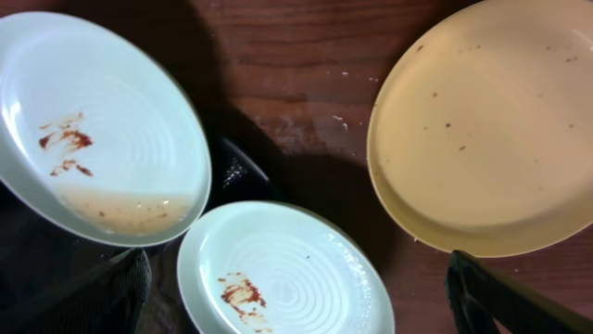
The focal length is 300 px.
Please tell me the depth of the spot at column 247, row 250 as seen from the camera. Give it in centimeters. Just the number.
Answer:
25.9
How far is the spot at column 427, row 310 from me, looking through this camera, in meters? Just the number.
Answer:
0.276
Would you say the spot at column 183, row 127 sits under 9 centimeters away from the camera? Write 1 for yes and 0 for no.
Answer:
0
